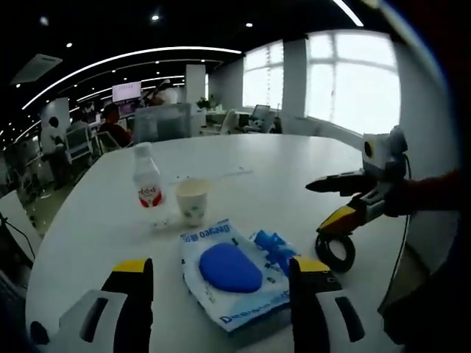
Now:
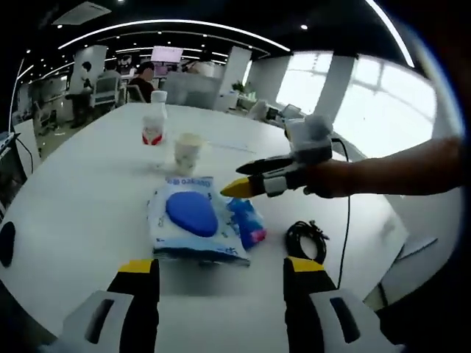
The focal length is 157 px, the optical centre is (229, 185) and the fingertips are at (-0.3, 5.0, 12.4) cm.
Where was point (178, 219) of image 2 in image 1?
[224, 285]
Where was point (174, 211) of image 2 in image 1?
[214, 277]
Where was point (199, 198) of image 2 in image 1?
[228, 249]
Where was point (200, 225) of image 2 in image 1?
[247, 281]
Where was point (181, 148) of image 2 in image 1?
[187, 199]
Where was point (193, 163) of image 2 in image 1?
[204, 211]
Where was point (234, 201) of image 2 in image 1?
[260, 238]
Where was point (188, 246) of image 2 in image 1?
[253, 313]
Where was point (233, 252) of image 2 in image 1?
[288, 295]
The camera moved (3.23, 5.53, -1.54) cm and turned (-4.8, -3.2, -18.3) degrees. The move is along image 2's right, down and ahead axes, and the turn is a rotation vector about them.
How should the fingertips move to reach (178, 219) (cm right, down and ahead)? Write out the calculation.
In image 1: (224, 285)
Lens distortion: too large to triangulate
Estimated depth ≈ 18.5 cm
Right of the camera ≈ -6.4 cm
Down from the camera ≈ 4.2 cm
Offset = (right, down, depth) - fingertips = (-6.4, 4.2, 18.5) - (-0.3, 5.0, 12.4) = (-6.1, -0.8, 6.1) cm
Is that point where the fingertips would close? no
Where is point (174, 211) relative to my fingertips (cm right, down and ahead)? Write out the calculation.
In image 1: (214, 277)
Lens distortion: too large to triangulate
Estimated depth ≈ 19.3 cm
Right of the camera ≈ -7.3 cm
Down from the camera ≈ 3.3 cm
Offset = (right, down, depth) - fingertips = (-7.3, 3.3, 19.3) - (-0.3, 5.0, 12.4) = (-7.0, -1.7, 6.9) cm
Is that point where the fingertips would close? no
